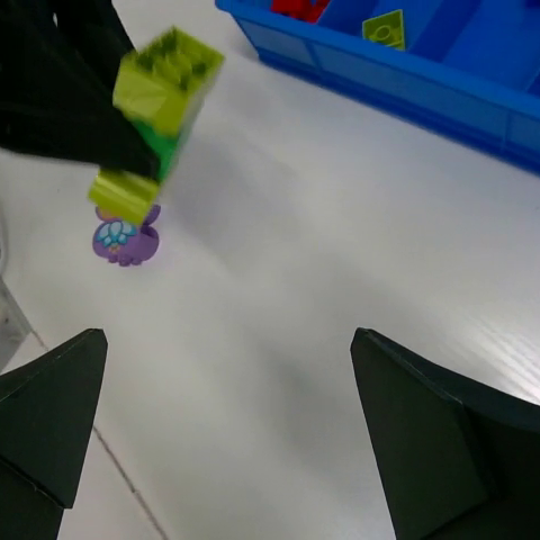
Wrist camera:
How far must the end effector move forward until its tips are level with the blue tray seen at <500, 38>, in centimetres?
27.2 centimetres along the approach axis.

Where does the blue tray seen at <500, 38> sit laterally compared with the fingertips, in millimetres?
That's 207 millimetres right.

